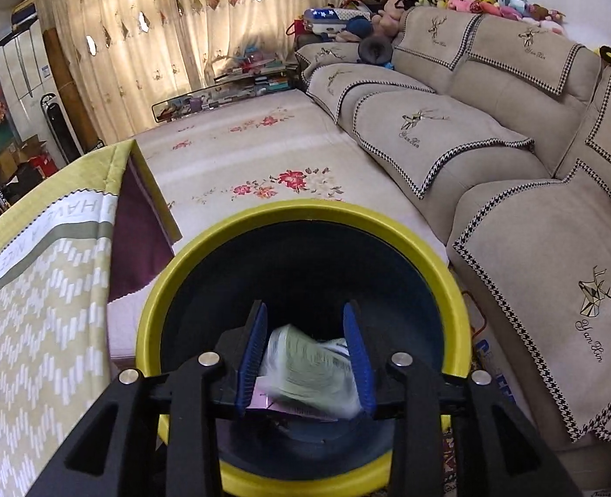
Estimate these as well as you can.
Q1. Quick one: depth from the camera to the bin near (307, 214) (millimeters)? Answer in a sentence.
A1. It's 236 millimetres away.

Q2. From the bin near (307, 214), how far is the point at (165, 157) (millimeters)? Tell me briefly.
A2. Around 1560 millimetres, point to point.

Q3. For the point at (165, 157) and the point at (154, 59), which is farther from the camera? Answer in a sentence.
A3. The point at (154, 59), it's more distant.

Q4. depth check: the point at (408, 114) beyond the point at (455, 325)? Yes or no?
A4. Yes.

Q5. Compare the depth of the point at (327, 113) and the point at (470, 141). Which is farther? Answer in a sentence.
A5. That would be the point at (327, 113).

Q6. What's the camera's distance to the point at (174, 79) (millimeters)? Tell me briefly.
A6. Somewhere near 2029 millimetres.

